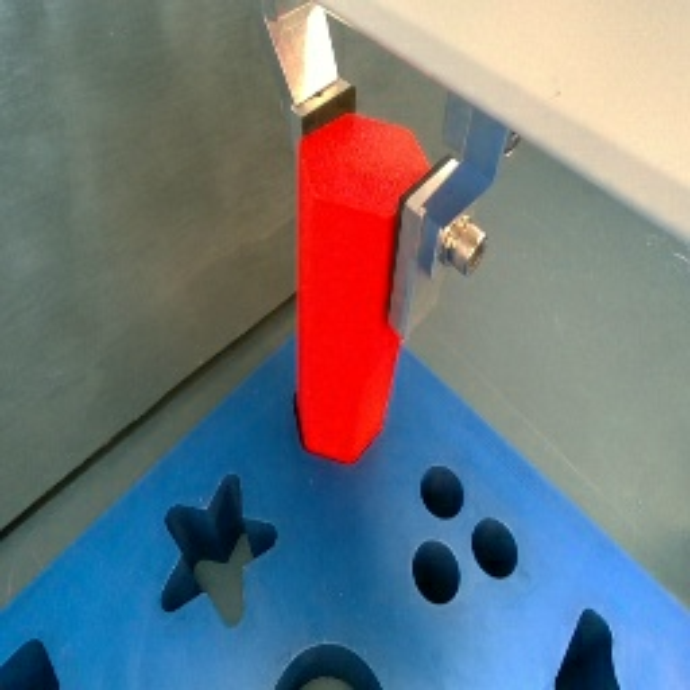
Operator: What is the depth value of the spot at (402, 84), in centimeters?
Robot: 34.4 centimeters
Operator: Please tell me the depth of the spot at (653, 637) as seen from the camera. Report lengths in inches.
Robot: 6.1 inches
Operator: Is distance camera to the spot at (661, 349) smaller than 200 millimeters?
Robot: No
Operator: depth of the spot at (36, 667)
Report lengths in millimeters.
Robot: 153 millimeters
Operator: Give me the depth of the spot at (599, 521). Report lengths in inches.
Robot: 9.1 inches
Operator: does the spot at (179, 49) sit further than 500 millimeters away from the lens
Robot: No
